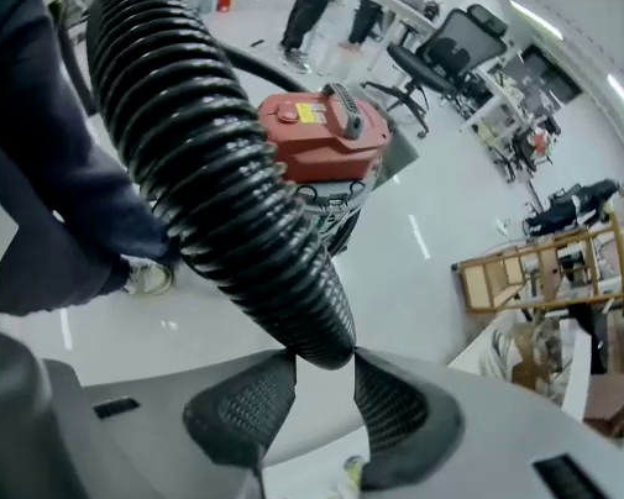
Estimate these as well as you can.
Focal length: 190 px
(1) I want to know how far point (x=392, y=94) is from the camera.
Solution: Its depth is about 1.157 metres.
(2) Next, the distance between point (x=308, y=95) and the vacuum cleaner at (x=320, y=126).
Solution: Straight line: 0.101 metres.
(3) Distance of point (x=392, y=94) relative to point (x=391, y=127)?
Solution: Close to 1.222 metres.
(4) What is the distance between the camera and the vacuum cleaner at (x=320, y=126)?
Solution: 0.294 metres from the camera.
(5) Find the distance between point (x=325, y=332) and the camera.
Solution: Looks like 0.092 metres.
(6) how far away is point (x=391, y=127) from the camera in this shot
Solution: The camera is 0.426 metres from point (x=391, y=127).
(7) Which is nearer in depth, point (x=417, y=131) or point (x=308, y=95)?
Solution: Looks like point (x=308, y=95).
